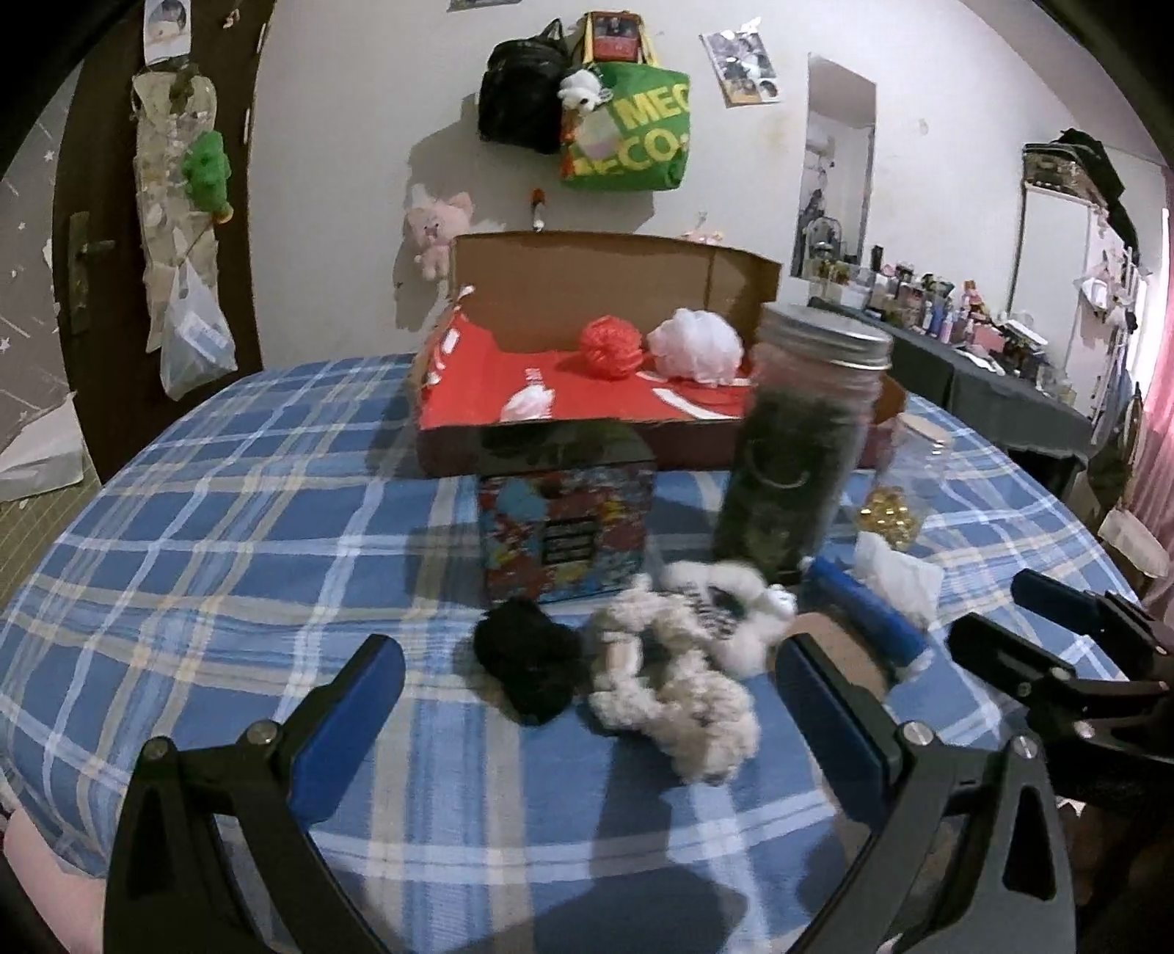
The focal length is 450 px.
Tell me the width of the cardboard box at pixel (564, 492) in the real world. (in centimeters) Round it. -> 7 cm
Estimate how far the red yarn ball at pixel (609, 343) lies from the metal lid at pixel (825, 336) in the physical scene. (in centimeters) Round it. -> 28 cm
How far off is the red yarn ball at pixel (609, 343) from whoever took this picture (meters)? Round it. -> 0.39 m
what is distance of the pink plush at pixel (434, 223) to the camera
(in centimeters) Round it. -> 97 cm
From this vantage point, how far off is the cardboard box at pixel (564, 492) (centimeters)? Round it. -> 16 cm
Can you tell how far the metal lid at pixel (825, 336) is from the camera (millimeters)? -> 136 mm
